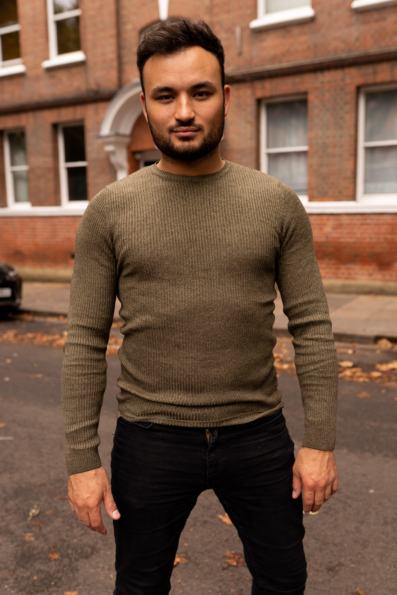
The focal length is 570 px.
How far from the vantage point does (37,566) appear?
2.95 meters

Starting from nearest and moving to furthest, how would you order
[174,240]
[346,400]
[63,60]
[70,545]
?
[174,240] < [70,545] < [346,400] < [63,60]

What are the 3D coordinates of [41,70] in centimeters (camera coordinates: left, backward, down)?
(408, -1495, -592)

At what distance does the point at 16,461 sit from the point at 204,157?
3.29 meters

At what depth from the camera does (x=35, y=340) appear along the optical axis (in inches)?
336

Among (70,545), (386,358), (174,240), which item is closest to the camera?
(174,240)

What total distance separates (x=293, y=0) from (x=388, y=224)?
16.1 ft

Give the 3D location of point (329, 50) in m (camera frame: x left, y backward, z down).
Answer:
(-2.51, -11.05, -4.76)

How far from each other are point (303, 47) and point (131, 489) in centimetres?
1127

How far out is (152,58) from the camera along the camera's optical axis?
168 centimetres

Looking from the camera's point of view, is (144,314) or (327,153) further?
(327,153)

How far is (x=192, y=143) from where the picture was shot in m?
1.67

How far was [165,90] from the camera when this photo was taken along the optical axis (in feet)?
5.47

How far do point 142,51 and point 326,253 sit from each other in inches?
404

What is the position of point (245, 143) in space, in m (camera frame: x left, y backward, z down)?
(-1.01, -12.17, -3.27)

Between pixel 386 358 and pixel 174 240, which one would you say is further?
pixel 386 358

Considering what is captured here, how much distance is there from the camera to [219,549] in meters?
3.07

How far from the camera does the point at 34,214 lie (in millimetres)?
15391

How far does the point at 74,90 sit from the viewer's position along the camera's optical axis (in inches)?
570

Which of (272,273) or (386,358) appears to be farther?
(386,358)

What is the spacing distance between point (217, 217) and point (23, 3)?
15783 mm

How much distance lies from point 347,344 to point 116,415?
605 centimetres

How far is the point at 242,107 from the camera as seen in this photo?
1210cm
